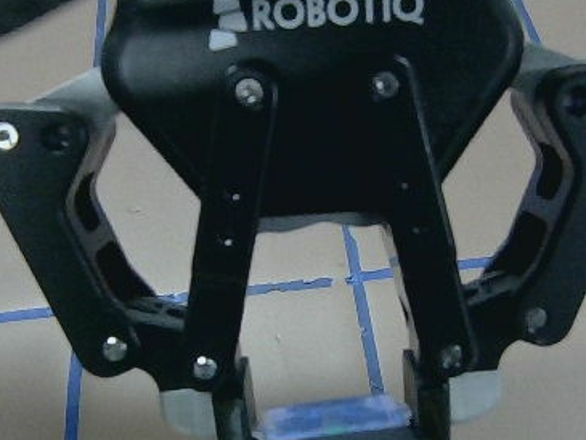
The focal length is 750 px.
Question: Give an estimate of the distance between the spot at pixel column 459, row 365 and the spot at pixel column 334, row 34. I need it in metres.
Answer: Roughly 0.089 metres

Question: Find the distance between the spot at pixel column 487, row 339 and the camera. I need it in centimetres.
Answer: Roughly 18.6 centimetres

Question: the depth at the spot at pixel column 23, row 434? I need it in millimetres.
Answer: Roughly 557 millimetres

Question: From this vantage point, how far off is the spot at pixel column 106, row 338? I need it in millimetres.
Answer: Roughly 179 millimetres

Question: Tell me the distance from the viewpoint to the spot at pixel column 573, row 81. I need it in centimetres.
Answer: Roughly 15.7 centimetres

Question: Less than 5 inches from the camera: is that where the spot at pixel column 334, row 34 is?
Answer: No

